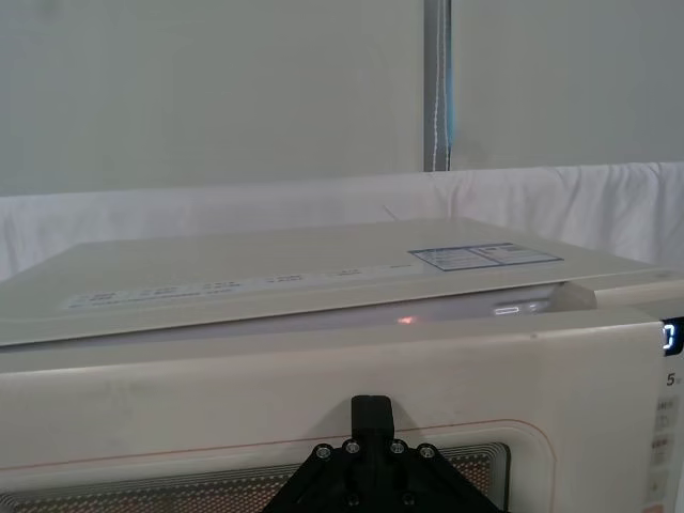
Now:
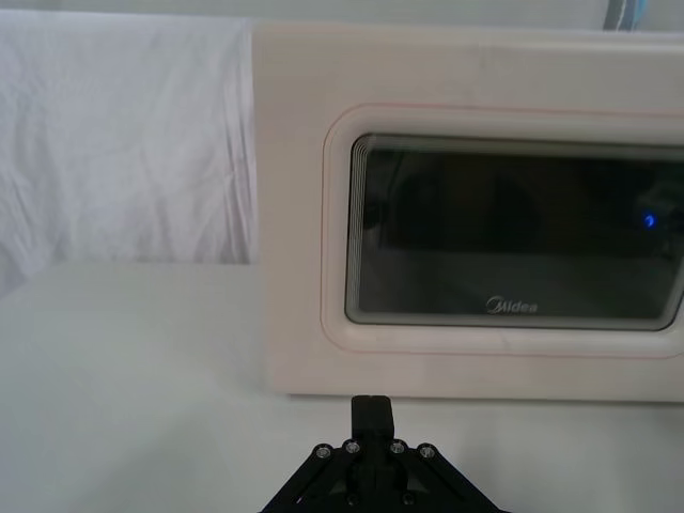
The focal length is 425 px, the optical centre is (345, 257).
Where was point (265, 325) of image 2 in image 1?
out of view
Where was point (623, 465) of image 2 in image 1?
out of view
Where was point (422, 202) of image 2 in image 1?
out of view
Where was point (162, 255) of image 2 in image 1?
out of view
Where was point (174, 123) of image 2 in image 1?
out of view
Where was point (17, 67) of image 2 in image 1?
out of view
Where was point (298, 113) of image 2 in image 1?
out of view
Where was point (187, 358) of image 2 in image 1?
out of view
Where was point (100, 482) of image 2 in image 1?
out of view
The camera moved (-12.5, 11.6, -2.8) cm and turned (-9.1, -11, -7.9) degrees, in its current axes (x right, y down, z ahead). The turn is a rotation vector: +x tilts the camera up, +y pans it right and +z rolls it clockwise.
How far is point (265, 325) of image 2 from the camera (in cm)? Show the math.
Same point in image 1: out of view, so can't triangulate
Depth ≈ 27.9 cm
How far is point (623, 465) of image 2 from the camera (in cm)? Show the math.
Same point in image 1: out of view, so can't triangulate
Depth ≈ 27.0 cm
